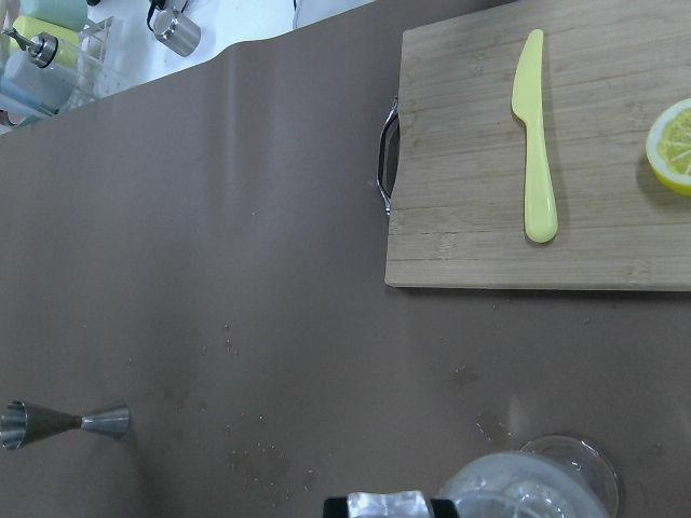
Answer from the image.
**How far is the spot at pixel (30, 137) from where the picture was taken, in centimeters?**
82.6 cm

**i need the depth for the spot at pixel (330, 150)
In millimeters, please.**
499 mm

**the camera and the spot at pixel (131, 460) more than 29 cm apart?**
Yes

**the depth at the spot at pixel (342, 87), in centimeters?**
50.8 cm

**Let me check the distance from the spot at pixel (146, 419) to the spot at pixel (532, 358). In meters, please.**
0.419 m

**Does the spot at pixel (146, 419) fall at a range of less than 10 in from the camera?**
No

